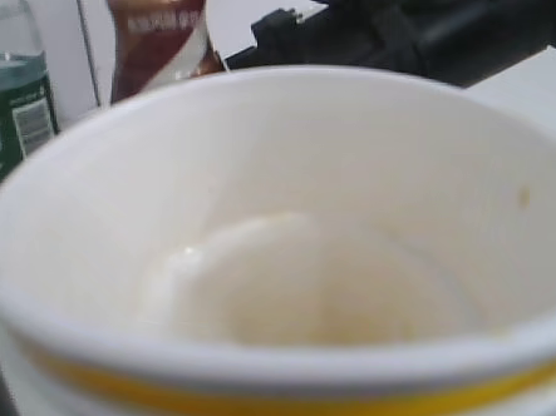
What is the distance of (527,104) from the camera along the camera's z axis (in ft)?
1.504

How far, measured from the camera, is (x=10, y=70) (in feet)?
1.002

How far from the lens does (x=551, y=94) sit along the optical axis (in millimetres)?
475

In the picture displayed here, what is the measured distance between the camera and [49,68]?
17.56 inches

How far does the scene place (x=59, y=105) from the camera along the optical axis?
45.9cm

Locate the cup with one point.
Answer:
[301,295]
